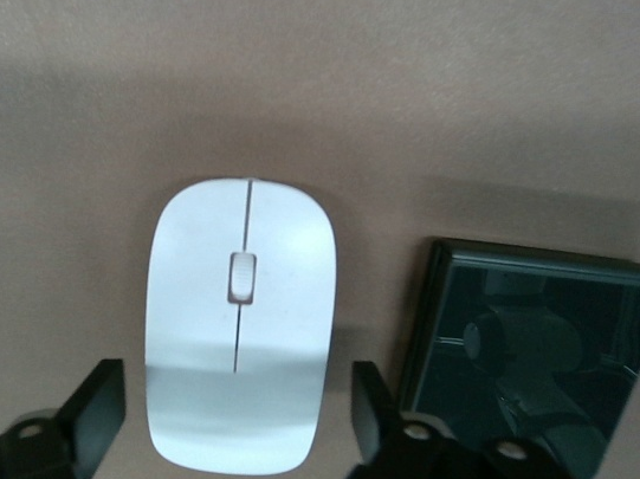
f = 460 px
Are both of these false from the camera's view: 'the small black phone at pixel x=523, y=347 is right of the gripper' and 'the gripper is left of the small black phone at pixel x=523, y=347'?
no

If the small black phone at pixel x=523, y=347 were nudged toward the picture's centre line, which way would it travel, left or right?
left

